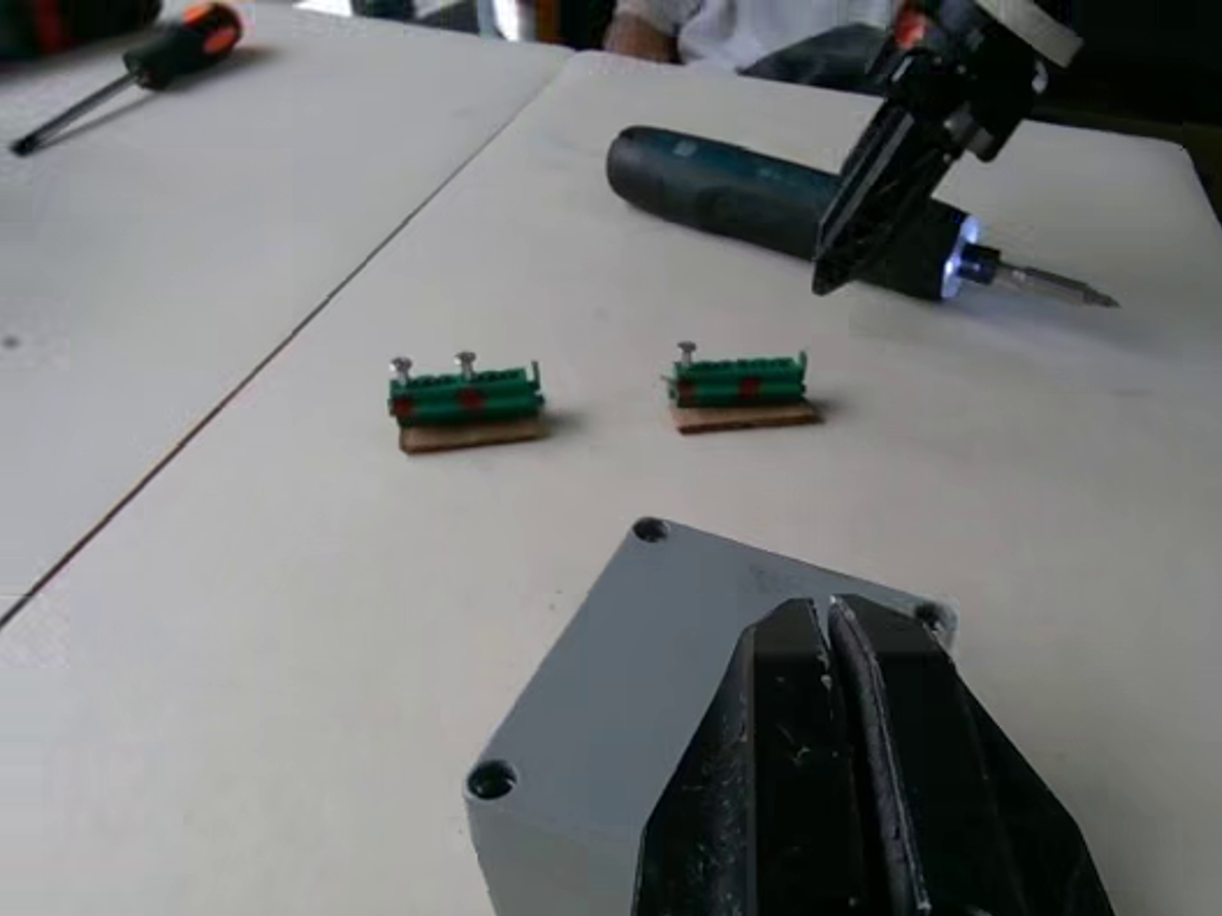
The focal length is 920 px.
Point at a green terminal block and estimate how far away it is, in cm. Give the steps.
Location: (715, 381)
Endpoints: (671, 375), (803, 375)
Span in pixels = 803 - 671 = 132 px
Real span ≈ 4.5 cm
Depth = focal length * real span / span in pixels = 920 * 4.5 / 132 = 31.4 cm
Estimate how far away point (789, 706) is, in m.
0.07
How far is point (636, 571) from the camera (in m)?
0.19
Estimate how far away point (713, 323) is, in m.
0.36
